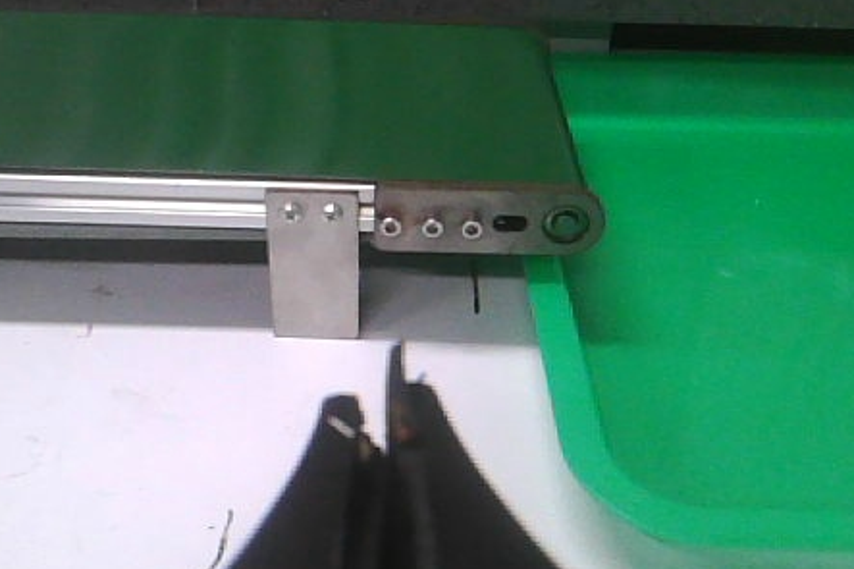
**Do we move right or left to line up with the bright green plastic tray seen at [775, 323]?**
Right.

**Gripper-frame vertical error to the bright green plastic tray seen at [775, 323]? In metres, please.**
Down 0.107 m.

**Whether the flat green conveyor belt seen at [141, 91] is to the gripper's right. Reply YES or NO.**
NO.

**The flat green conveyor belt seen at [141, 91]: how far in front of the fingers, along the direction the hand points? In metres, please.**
0.288 m.

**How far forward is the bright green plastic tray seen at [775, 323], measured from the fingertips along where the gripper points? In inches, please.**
9.6 in.

